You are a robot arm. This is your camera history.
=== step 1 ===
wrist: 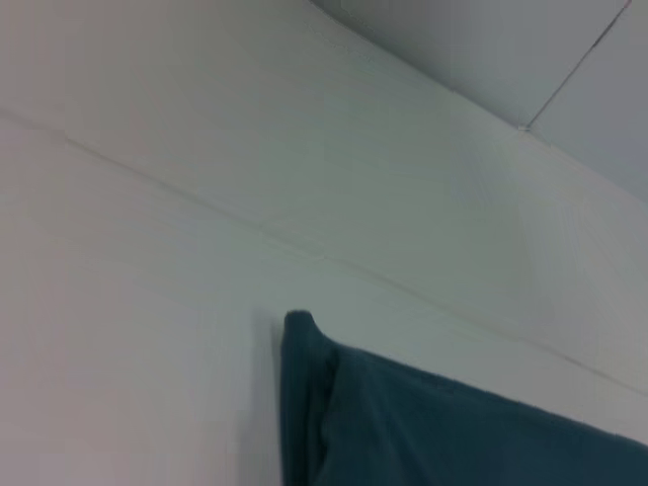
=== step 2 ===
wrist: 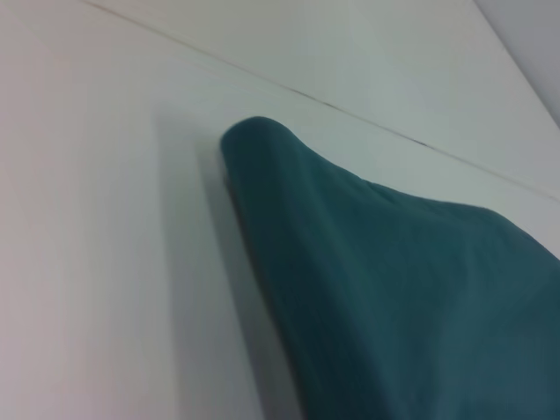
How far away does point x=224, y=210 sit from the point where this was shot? Roughly 0.273 m.
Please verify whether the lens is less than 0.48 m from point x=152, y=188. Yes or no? Yes.
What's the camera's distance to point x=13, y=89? Roughly 0.235 m.
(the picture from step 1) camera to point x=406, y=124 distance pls Roughly 0.690 m.
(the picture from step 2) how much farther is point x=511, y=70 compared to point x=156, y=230 Roughly 0.667 m.
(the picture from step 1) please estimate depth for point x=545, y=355 Roughly 0.435 m.
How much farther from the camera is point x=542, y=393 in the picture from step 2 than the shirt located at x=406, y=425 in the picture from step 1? 0.051 m.
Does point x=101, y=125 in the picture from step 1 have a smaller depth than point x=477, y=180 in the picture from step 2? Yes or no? Yes.
